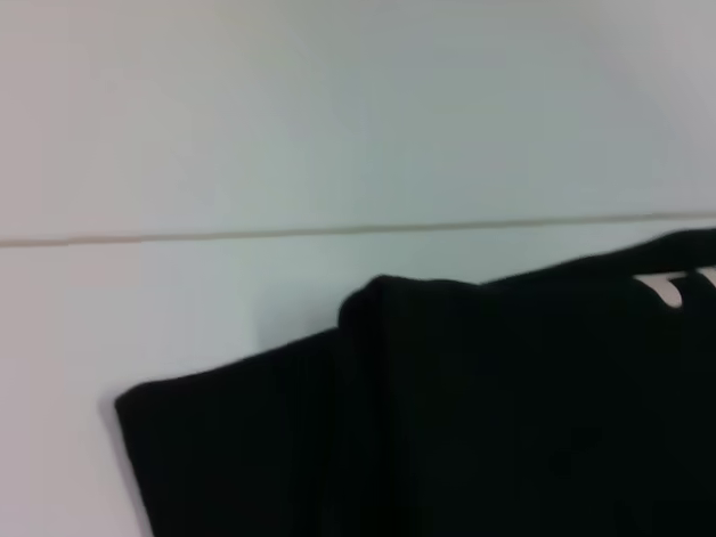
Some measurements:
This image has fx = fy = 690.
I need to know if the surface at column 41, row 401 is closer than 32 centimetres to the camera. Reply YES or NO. YES
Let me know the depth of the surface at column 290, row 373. 23.7 centimetres
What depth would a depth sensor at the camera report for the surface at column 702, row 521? 24.2 centimetres
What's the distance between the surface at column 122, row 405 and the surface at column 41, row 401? 2.4 centimetres
